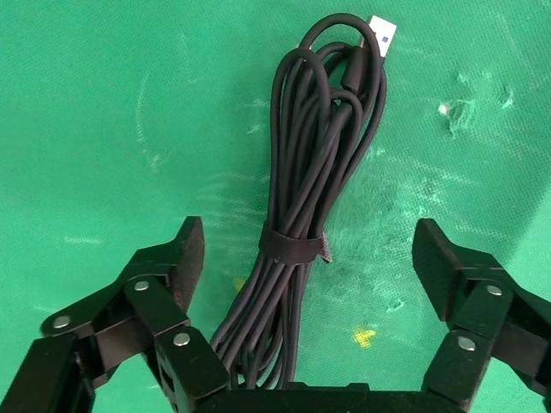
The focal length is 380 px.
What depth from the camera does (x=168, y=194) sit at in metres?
0.182

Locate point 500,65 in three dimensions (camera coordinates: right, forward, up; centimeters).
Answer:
(9.8, 15.9, 6.1)

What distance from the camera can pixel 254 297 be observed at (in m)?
0.169

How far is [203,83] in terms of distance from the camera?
0.555 feet

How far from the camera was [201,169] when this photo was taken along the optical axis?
0.586 ft

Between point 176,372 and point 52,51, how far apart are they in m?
0.160

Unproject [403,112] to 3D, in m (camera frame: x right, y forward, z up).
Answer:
(0.057, 0.166, 0.042)

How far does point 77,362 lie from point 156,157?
0.107m

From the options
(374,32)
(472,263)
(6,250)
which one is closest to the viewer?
(472,263)

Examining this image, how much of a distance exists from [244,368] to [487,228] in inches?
5.33

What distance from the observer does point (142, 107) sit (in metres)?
0.174

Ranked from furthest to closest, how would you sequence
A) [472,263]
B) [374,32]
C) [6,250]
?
[6,250], [374,32], [472,263]

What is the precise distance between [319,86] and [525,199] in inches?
4.45

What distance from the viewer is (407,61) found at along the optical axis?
16.1 centimetres

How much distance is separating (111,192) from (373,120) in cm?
12.8

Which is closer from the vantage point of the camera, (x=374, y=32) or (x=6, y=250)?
(x=374, y=32)

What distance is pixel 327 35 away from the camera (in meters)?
0.160

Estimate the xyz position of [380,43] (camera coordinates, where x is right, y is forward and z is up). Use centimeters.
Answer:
(4.4, 15.5, 6.8)

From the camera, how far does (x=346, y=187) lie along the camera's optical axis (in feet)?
0.576

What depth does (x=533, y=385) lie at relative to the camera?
101mm

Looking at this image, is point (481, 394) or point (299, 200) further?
point (481, 394)

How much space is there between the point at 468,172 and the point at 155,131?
0.146 meters
